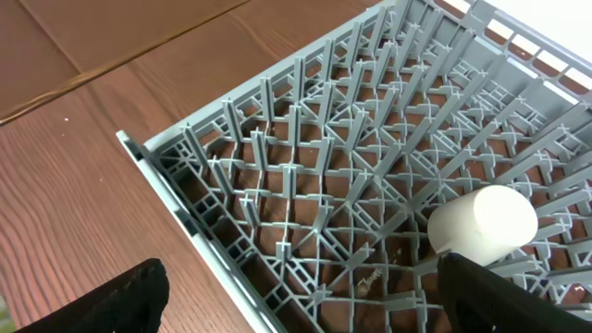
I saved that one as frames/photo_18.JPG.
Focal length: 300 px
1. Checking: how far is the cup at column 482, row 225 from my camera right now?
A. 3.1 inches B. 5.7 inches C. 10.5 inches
C. 10.5 inches
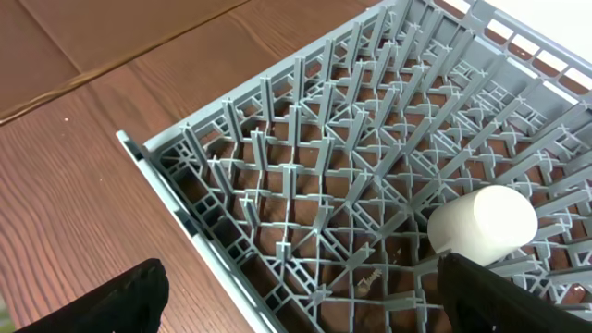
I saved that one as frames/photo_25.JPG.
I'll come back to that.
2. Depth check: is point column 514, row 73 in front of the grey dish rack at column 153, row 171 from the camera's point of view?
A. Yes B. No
B. No
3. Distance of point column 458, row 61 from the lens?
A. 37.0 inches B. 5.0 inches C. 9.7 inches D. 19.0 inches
D. 19.0 inches
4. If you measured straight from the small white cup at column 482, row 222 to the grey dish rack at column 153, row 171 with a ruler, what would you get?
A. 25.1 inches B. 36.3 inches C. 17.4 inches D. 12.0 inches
D. 12.0 inches
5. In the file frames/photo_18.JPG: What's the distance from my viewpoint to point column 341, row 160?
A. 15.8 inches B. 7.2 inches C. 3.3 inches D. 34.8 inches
A. 15.8 inches
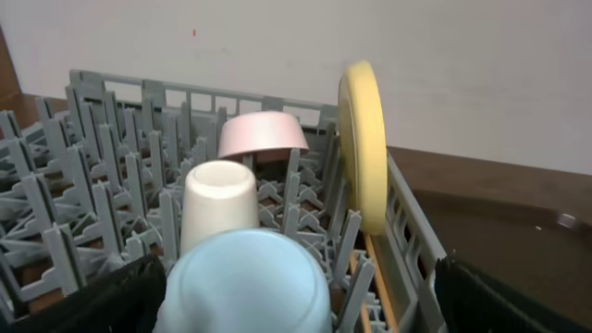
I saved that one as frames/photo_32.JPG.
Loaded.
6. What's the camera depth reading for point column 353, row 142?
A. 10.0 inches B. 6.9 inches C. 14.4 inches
A. 10.0 inches
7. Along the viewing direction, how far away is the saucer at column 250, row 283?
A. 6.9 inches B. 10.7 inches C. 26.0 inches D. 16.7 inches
A. 6.9 inches
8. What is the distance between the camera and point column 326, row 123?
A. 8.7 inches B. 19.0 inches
B. 19.0 inches
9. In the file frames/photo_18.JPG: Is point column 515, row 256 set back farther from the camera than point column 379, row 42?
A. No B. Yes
A. No
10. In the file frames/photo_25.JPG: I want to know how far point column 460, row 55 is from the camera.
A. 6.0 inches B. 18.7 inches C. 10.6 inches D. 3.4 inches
B. 18.7 inches
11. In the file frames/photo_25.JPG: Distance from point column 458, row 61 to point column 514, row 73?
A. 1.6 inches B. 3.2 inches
B. 3.2 inches
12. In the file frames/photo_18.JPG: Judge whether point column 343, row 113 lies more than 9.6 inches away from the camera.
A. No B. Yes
B. Yes
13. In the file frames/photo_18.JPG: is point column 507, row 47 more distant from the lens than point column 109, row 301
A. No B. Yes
B. Yes
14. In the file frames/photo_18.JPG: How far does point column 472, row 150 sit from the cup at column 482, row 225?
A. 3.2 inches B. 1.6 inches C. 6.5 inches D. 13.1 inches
C. 6.5 inches
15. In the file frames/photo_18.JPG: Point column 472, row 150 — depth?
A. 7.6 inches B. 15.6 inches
B. 15.6 inches
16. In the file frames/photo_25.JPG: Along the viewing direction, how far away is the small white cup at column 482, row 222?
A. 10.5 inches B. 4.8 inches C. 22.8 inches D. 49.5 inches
A. 10.5 inches
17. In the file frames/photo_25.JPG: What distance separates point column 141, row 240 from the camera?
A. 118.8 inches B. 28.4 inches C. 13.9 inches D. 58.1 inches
C. 13.9 inches
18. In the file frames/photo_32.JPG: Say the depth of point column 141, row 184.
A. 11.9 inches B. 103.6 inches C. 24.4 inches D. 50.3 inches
A. 11.9 inches
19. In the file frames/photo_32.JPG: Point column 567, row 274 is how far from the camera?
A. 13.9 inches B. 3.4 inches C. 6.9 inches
A. 13.9 inches
